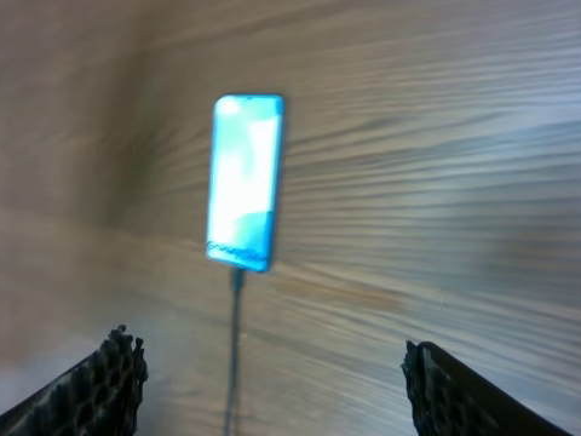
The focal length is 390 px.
How long does the phone measure from end to end?
15.9 cm
